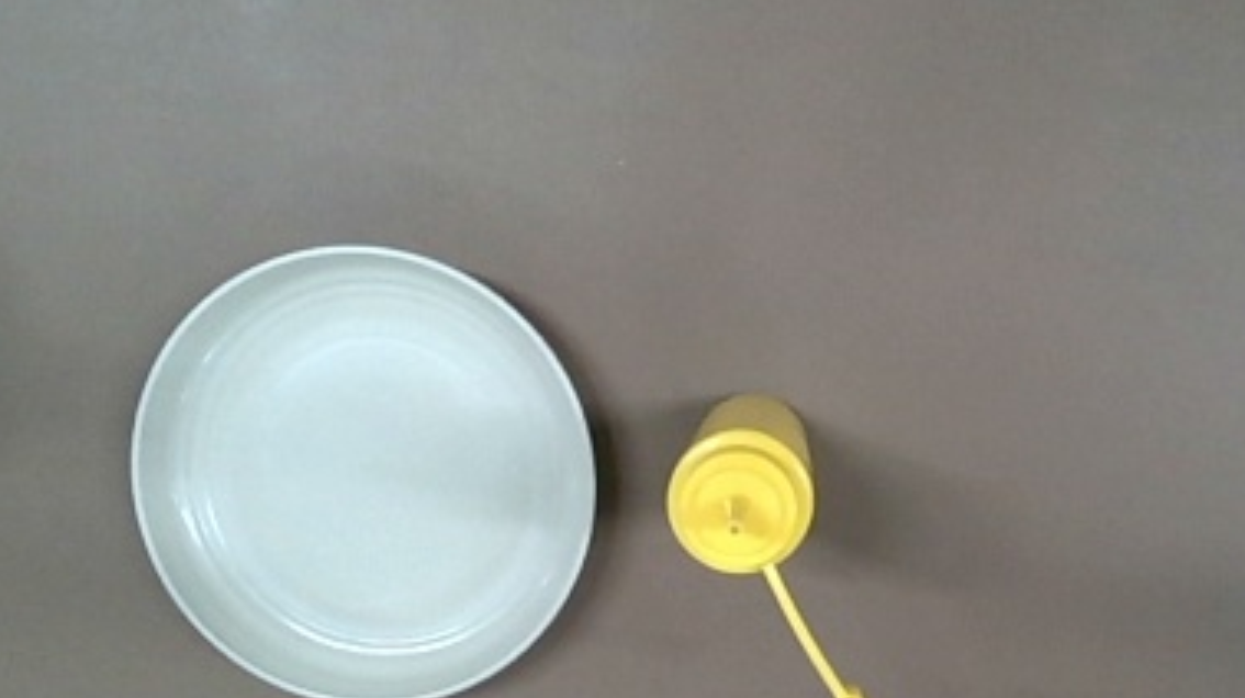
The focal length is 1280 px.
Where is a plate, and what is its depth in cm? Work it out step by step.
Position in the image: (363, 449)
Edge pixels: (133, 477), (594, 477)
Apparent size = 594 - 133 = 461 px
Real size: about 19.7 cm
Distance from the camera = focal length * real size / apparent size = 1280 * 19.7 / 461 = 54.7 cm
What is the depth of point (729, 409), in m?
0.522
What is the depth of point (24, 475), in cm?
56.6
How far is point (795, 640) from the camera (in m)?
0.566
